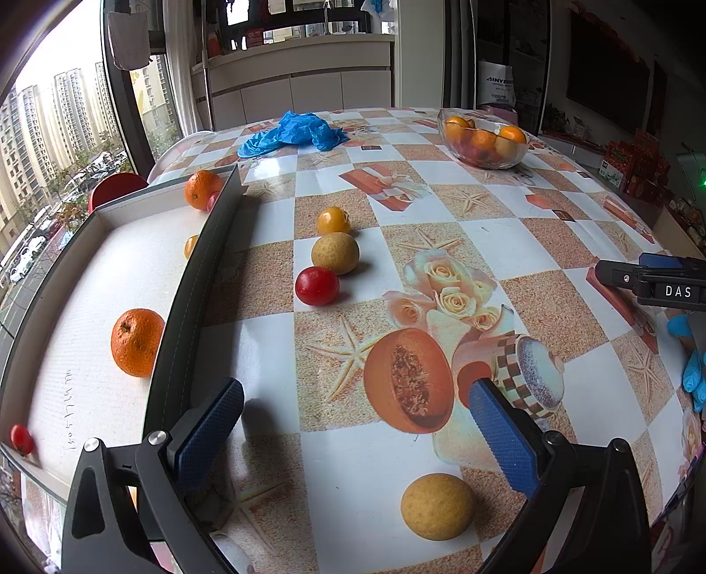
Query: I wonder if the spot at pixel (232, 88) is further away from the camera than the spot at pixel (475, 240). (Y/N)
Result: Y.
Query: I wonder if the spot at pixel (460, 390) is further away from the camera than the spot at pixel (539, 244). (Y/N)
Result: N.
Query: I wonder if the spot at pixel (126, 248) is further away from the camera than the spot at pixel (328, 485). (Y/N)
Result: Y.
